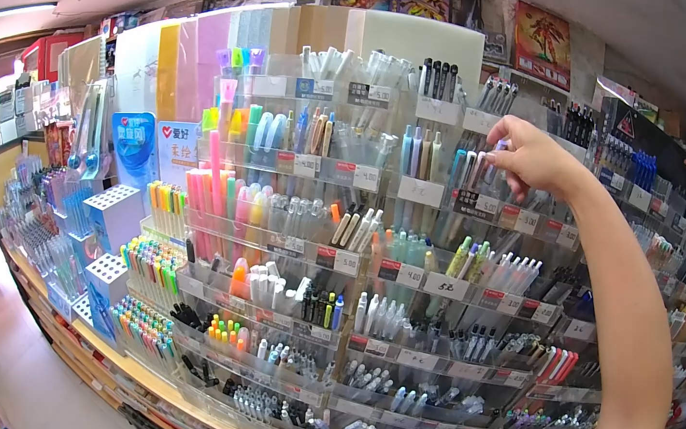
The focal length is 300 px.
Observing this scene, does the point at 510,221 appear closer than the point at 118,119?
Yes

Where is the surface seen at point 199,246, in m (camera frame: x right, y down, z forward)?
(-0.238, 0.051, 0.452)

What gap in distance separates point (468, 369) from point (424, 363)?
6.5 cm

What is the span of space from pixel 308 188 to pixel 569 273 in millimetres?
388

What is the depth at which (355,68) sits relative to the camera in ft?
1.25

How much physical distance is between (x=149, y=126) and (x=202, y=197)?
1.017ft

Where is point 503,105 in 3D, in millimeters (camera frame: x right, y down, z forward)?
(210, -144, 330)

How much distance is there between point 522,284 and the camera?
1.043 feet

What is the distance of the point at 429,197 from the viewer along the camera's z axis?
355 millimetres

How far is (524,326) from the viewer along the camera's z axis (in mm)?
346

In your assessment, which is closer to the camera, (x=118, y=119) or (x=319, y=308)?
(x=319, y=308)

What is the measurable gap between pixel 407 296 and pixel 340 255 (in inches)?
4.20

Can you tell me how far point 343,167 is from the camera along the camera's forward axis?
0.37m

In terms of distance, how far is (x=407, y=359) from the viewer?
36.3 cm

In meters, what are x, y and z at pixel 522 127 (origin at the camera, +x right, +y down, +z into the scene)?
(0.181, -0.090, 0.252)

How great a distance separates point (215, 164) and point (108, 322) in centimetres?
51.1

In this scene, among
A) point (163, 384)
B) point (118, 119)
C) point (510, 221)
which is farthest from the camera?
point (118, 119)

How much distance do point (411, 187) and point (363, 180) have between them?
60 mm

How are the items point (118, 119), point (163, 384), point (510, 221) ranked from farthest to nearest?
point (118, 119) > point (163, 384) > point (510, 221)

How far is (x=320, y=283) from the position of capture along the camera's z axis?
40.9 cm

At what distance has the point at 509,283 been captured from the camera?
328mm

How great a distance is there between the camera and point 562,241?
0.32 m
